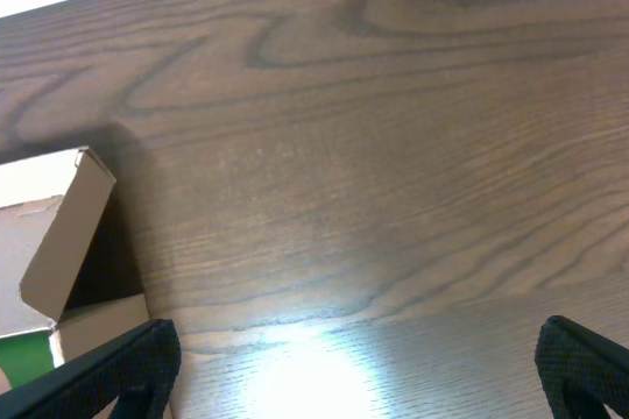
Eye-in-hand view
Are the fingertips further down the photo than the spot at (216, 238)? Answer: Yes.
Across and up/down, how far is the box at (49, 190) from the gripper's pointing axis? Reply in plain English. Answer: It's 260 mm to the left and 46 mm down in the gripper's frame.
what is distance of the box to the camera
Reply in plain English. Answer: That's 316 mm.
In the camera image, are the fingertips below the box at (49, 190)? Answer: Yes.
